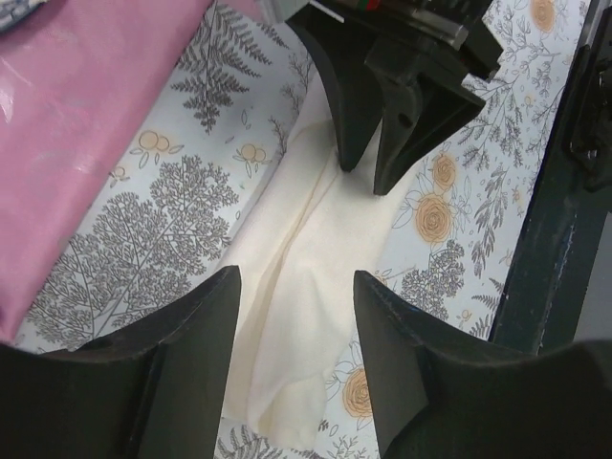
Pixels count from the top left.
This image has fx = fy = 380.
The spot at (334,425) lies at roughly 10.5 inches from the camera.
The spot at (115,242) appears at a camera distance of 8.1 inches.
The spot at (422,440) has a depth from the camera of 2.8 inches.
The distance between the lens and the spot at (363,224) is 10.1 inches.
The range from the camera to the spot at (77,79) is 7.4 inches.
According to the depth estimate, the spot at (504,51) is 13.8 inches from the camera.
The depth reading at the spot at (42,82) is 7.2 inches.
